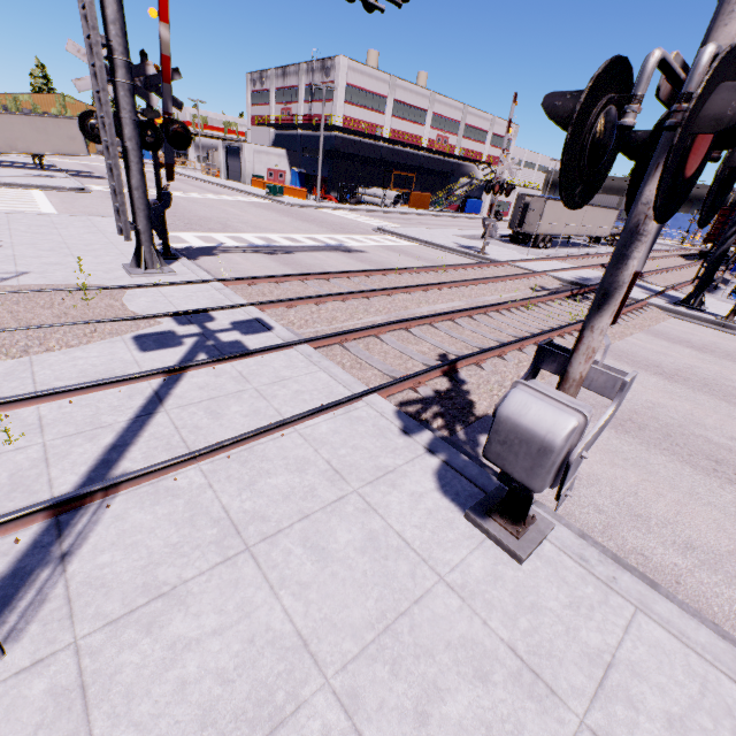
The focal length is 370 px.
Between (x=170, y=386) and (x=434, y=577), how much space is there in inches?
173

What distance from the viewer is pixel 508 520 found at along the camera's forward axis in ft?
12.5

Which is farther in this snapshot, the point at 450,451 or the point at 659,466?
the point at 659,466

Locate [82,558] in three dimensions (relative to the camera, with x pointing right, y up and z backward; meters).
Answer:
(-2.38, -1.58, -3.06)

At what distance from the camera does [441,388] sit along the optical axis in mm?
6742

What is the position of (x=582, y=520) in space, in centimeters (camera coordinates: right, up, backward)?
(263, -187, -451)

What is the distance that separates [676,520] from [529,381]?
3.48 m

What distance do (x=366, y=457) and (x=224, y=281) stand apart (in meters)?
7.72

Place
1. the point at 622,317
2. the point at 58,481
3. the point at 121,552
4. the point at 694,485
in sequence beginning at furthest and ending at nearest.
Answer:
the point at 622,317, the point at 694,485, the point at 58,481, the point at 121,552

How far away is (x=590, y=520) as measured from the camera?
14.8 ft

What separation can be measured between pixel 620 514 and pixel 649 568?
29.6 inches

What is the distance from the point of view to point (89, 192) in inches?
969

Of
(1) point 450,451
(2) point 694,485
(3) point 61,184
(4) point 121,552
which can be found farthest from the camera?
(3) point 61,184

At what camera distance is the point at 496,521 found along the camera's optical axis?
3.83 meters

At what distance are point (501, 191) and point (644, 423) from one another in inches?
690

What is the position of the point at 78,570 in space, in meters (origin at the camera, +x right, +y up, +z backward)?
(-2.33, -1.64, -2.97)

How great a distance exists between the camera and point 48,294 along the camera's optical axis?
766 cm

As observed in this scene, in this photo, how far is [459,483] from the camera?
4414 mm

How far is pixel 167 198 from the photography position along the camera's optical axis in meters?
10.8

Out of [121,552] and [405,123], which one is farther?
[405,123]

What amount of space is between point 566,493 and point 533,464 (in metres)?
0.52

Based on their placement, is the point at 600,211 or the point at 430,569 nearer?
the point at 430,569

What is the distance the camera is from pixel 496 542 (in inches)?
146
